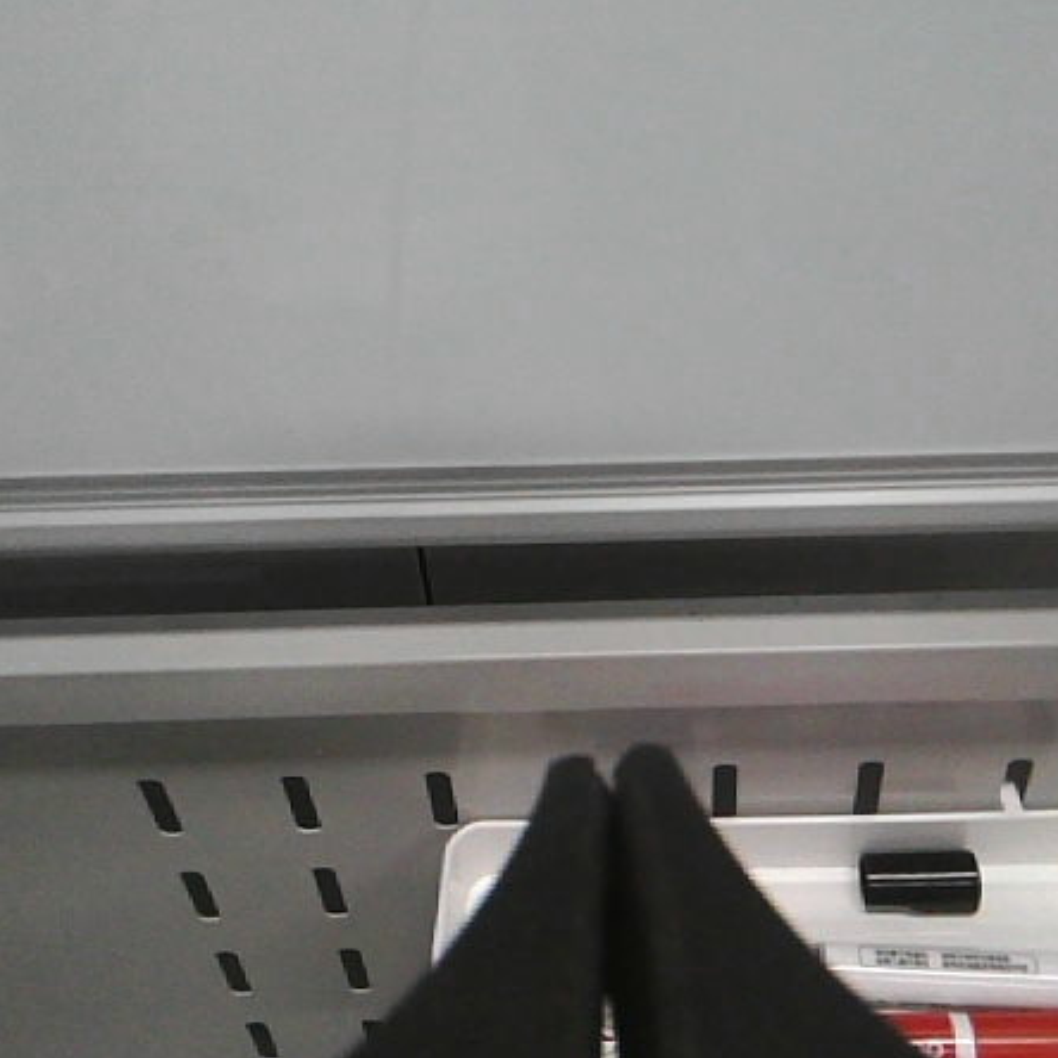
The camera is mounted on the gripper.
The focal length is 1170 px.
**Give your best guess for how wide the black cap is. I need it in centimetres.**
Around 1.9cm, I'd say.

**Which has more distance from the camera: the whiteboard or the red marker near (1013, 1040)?**
The red marker is more distant.

**Not the pixel distance, the real one: how far is the red marker near (1013, 1040) from the blue-capped marker near (990, 980)? I need it in centimetres.**
The distance is about 1.6cm.

